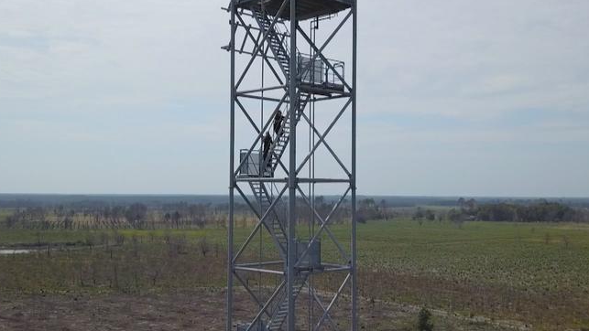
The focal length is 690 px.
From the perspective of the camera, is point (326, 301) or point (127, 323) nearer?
point (127, 323)

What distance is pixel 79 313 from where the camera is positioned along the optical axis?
60.7 m

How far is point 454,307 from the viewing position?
2604 inches

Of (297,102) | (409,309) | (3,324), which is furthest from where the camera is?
(409,309)

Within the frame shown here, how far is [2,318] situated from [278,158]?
43988 millimetres

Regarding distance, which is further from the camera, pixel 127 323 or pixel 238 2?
pixel 127 323

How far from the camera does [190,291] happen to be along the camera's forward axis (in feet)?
242

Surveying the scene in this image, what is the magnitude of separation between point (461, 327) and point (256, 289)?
26453 mm

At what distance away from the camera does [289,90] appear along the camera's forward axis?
21478 millimetres

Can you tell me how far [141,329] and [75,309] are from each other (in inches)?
421

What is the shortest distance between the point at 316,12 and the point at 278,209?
7.60 metres

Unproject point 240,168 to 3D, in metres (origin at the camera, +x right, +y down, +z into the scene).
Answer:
(-1.80, 0.10, 23.00)

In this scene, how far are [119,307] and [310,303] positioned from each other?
44.4 m

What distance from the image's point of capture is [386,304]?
67.6 meters

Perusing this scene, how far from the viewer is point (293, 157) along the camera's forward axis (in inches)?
829

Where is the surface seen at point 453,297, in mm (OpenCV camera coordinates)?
(16574, 13754, 71833)

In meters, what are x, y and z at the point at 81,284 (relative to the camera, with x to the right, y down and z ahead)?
(-23.71, 13.27, 76.75)

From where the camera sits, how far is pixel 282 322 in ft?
76.3

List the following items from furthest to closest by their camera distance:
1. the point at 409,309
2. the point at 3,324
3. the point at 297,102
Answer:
the point at 409,309
the point at 3,324
the point at 297,102

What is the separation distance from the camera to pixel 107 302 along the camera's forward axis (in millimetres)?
66438

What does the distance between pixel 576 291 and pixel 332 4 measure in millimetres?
65434

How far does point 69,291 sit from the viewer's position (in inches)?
2844
